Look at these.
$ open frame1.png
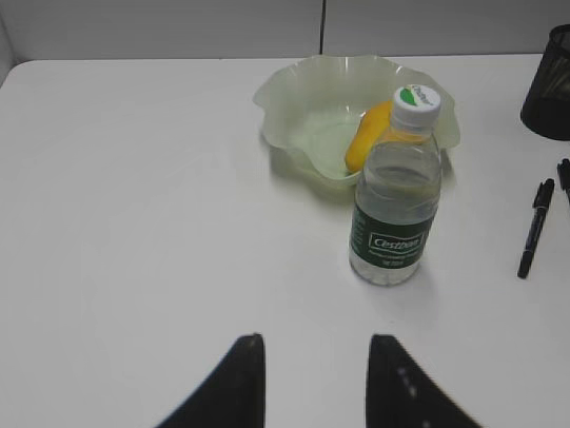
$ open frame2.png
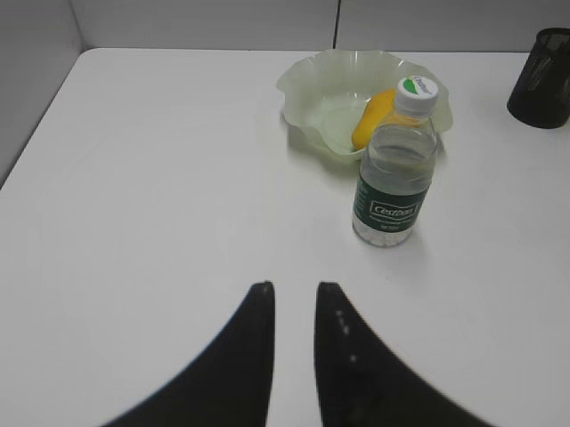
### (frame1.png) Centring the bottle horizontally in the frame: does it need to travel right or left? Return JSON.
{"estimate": "left"}

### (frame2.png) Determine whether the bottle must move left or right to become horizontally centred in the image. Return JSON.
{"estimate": "left"}

